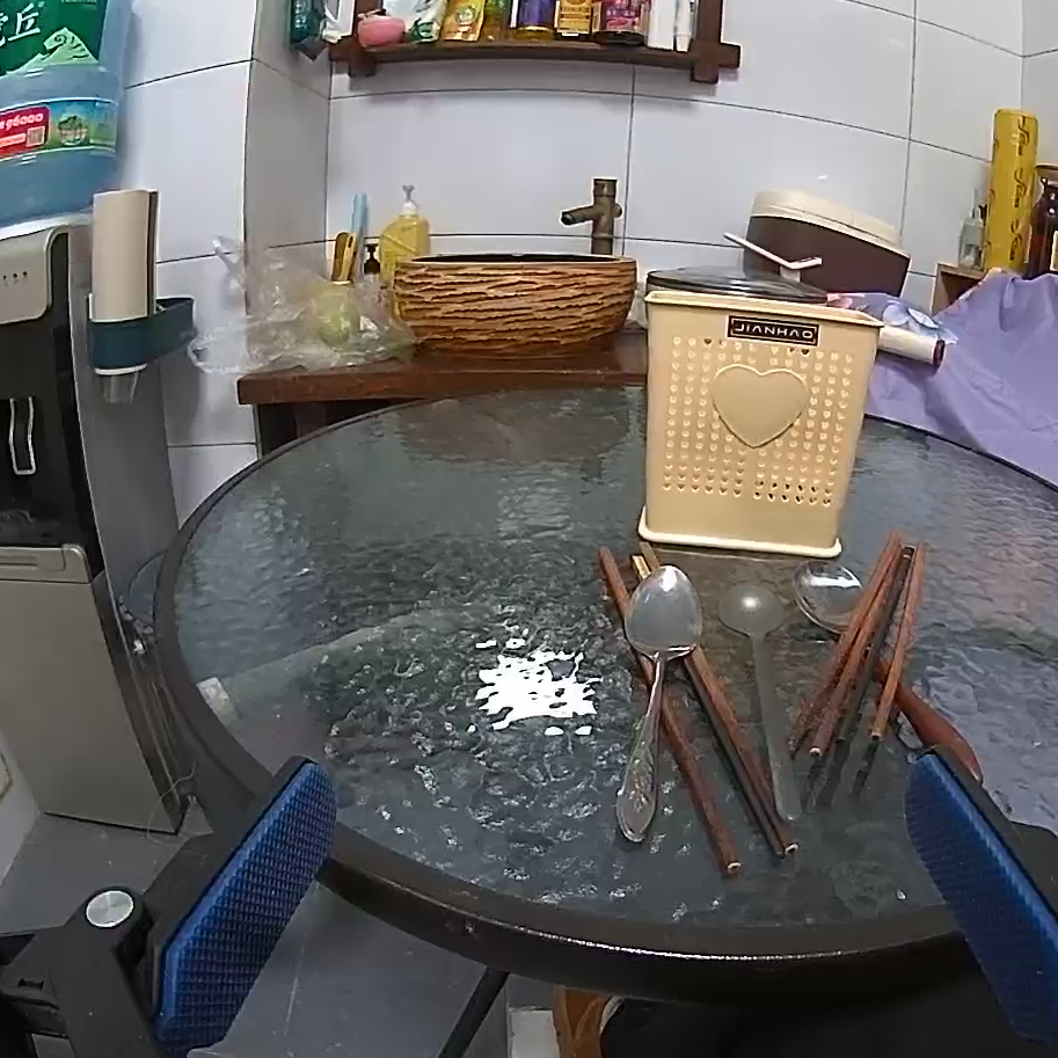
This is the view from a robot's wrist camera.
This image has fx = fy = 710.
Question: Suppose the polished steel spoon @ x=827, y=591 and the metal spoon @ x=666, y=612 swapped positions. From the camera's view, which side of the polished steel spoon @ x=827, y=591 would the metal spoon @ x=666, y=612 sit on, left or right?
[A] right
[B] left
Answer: A

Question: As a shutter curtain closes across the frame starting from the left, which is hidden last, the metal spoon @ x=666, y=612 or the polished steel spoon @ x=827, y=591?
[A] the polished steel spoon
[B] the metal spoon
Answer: A

